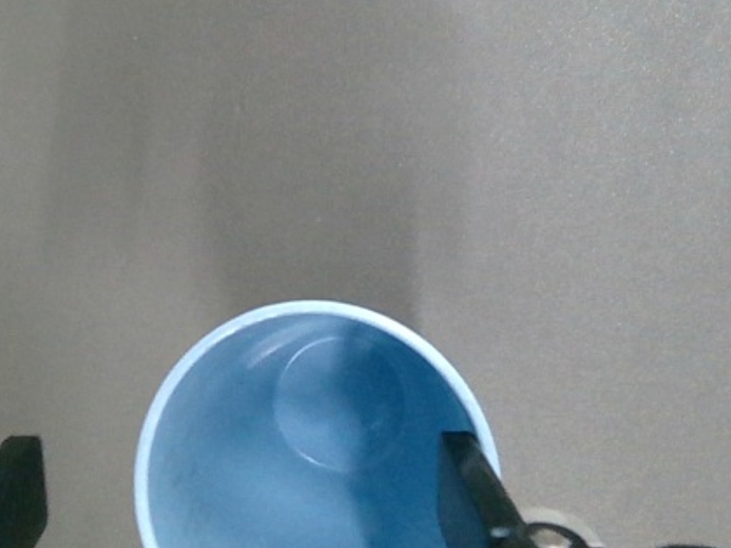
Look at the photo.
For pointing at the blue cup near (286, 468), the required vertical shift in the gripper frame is down.
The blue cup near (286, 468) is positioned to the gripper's right.
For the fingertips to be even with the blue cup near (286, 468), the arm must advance 65 mm.
